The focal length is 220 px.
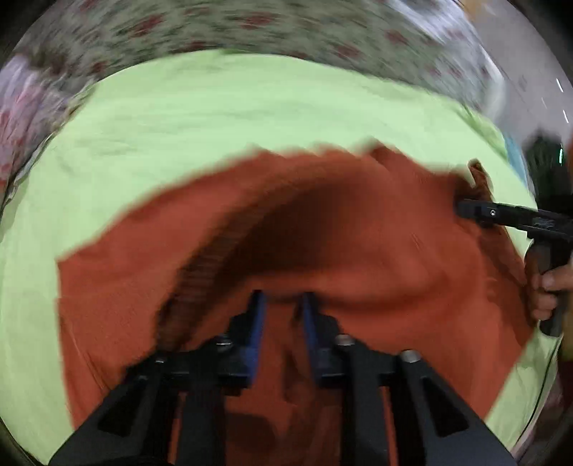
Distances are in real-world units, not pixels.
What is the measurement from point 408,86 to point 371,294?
522 mm

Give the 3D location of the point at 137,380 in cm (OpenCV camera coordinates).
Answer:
(-5.1, 4.9, 5.1)

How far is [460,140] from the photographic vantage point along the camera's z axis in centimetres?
35.4

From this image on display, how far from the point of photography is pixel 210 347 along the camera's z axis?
0.074m

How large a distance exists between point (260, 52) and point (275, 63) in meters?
0.047

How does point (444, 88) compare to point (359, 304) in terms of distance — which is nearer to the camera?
point (359, 304)

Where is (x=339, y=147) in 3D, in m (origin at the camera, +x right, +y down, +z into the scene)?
(0.061, -0.104, 0.227)

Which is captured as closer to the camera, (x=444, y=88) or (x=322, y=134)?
(x=322, y=134)

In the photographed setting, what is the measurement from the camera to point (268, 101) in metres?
0.243

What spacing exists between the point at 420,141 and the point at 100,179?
445 millimetres

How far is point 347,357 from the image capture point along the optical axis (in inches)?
2.71

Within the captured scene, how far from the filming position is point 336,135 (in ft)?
0.784

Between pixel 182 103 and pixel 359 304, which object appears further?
pixel 182 103

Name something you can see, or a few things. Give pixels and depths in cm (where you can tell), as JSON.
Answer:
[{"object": "rust-orange knitted garment", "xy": [376, 251]}, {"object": "floral quilt", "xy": [250, 25]}, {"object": "lime-green sheet", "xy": [214, 118], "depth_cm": 21.3}]

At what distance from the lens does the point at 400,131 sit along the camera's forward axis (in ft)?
0.938

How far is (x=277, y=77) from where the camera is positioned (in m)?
0.266

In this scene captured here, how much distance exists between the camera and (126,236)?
12.6 centimetres

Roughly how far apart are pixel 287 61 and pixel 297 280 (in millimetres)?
356
